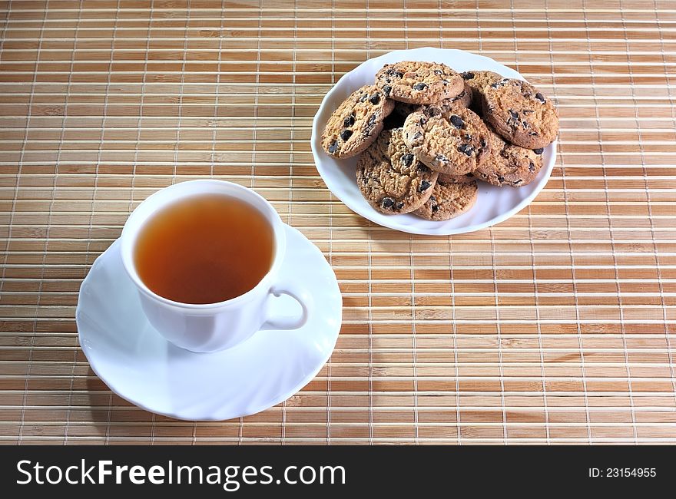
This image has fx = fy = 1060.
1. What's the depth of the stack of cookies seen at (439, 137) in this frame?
Around 635 millimetres.
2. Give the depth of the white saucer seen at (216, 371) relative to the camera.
Around 575 millimetres.
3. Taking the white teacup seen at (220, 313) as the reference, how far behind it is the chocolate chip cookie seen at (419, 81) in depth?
Around 119 millimetres.
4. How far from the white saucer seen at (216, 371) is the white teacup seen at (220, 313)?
Around 50 millimetres.
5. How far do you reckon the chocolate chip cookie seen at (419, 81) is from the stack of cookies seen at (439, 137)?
Around 45 millimetres.
